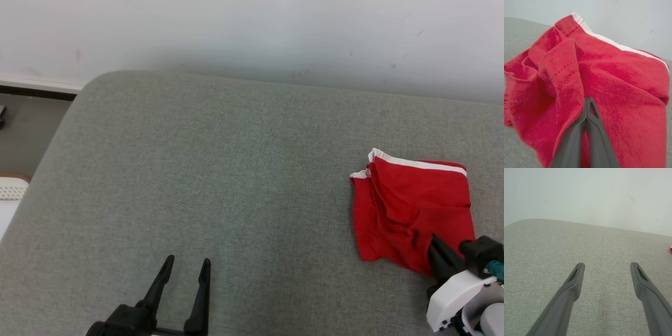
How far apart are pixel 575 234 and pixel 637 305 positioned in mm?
237

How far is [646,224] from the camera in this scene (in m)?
0.575

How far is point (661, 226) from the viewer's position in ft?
1.860

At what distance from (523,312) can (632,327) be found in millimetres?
144

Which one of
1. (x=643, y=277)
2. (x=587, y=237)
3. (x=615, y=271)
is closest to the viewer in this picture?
(x=643, y=277)

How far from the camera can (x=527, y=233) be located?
33.3cm

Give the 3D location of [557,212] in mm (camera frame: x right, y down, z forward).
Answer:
(-158, -209, 618)

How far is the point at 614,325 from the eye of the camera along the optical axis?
0.148 metres

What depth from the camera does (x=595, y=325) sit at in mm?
150

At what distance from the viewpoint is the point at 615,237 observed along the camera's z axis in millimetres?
326

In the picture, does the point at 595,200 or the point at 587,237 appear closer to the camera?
the point at 587,237

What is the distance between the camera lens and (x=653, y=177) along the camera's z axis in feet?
1.475

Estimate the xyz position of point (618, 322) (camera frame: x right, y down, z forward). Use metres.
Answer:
(0.040, 0.094, 0.151)

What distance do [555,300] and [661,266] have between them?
239 mm

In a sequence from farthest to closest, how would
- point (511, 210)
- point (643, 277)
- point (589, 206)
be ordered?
point (511, 210) > point (589, 206) > point (643, 277)

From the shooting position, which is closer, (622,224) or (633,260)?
(633,260)

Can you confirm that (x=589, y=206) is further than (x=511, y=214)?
No

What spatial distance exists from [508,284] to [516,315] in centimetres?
5.8

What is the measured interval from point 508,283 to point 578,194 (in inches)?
19.03

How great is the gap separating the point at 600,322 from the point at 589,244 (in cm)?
17.4

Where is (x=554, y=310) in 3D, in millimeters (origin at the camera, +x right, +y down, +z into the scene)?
(-18, 31, 64)

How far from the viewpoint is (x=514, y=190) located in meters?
0.592

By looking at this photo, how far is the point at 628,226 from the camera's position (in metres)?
0.595
